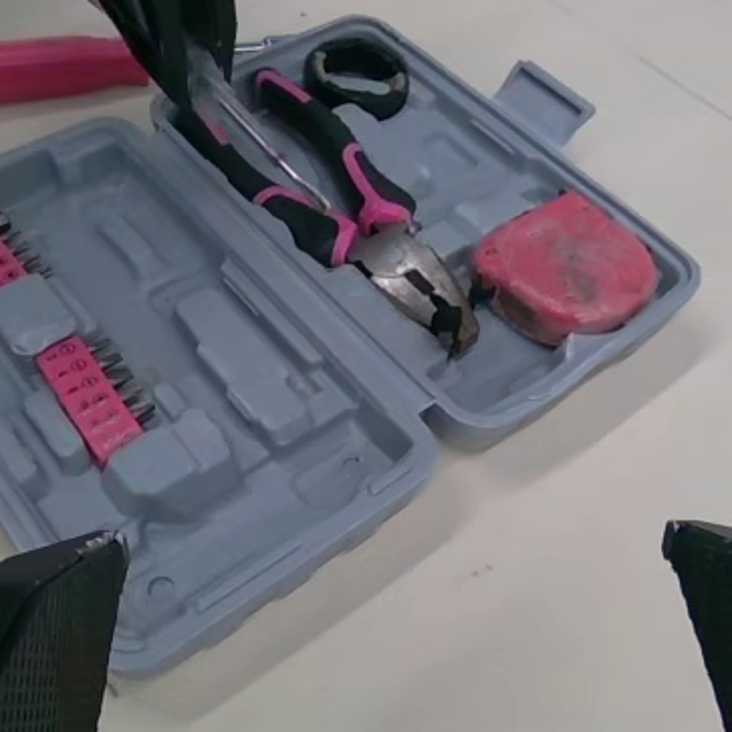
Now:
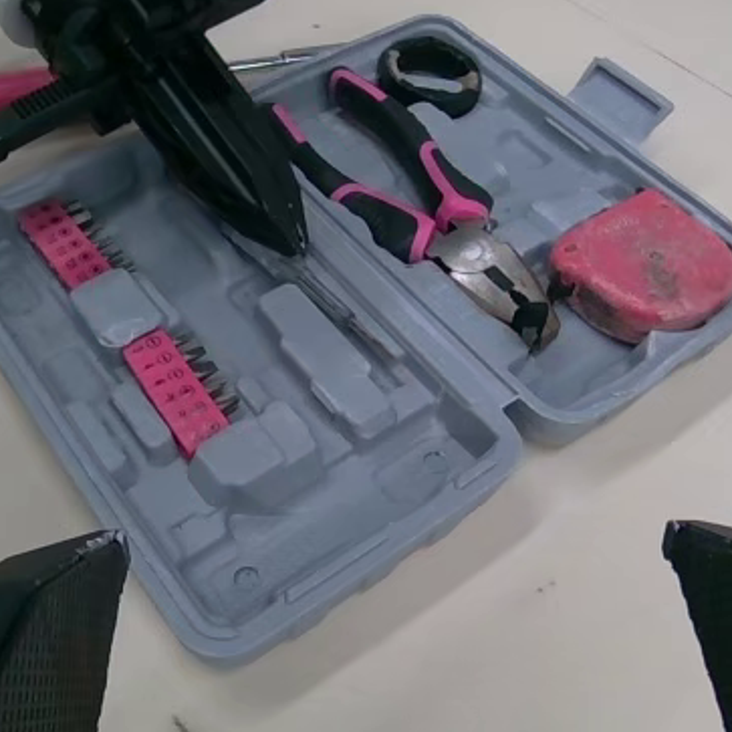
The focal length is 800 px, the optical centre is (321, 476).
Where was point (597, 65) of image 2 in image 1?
[521, 68]
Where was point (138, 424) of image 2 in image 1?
[50, 433]
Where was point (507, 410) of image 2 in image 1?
[423, 415]
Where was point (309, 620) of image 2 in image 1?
[221, 630]
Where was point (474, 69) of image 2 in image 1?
[402, 71]
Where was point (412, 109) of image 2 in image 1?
[337, 111]
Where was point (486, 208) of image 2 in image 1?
[409, 211]
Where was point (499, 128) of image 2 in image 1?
[425, 130]
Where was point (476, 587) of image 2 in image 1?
[393, 593]
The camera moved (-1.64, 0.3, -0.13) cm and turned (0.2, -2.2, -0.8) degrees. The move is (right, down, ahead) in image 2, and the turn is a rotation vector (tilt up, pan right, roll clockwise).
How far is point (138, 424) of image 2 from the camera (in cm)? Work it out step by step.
Match in image 1: (50, 433)
Lens distortion: small
Corrected for the turn = (50, 433) rotated by (-0.2, 2.2, 0.8) degrees = (84, 433)
Parallax in x = 84 - 138 = -54 px
Pixels from centre = 84 - 321 = -237 px
Depth = (focal length * move right - pixels from centre * move ahead) / parallax = (800 * (-1.64) - (-237) * (-0.13)) / (-54) = (-1312 - 30.81) / (-54) = -1342.81 / (-54) = 24.9 cm
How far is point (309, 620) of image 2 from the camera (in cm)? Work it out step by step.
Match in image 1: (221, 630)
Lens distortion: small
Corrected for the turn = (221, 630) rotated by (-0.2, 2.2, 0.8) degrees = (250, 631)
Parallax in x = 250 - 309 = -59 px
Pixels from centre = 250 - 321 = -71 px
Depth = (focal length * move right - pixels from centre * move ahead) / parallax = (800 * (-1.64) - (-71) * (-0.13)) / (-59) = (-1312 - 9.23) / (-59) = -1321.23 / (-59) = 22.4 cm
